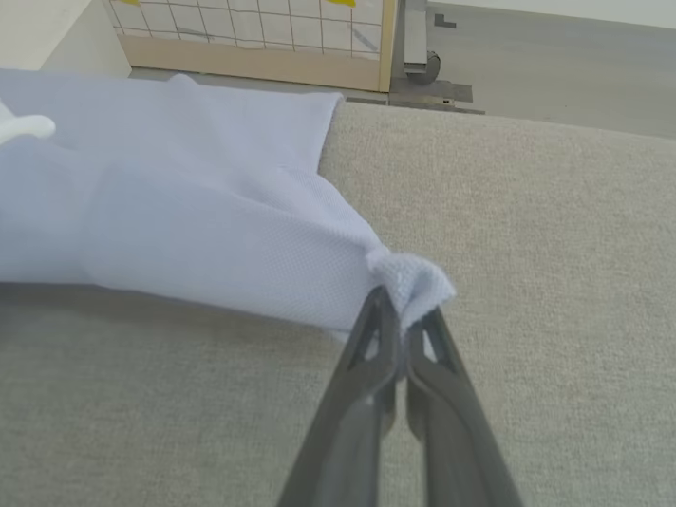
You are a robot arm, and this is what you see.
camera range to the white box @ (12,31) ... 73.0 cm
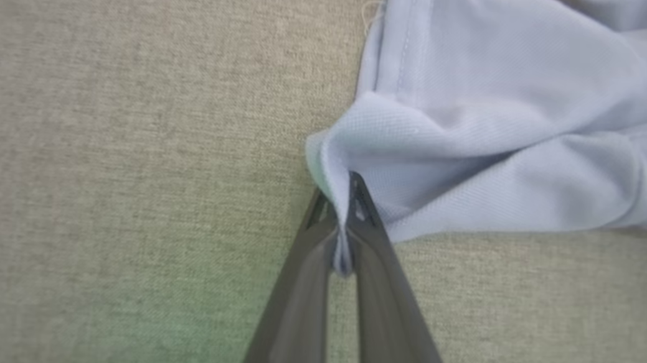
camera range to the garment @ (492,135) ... 9.9 cm
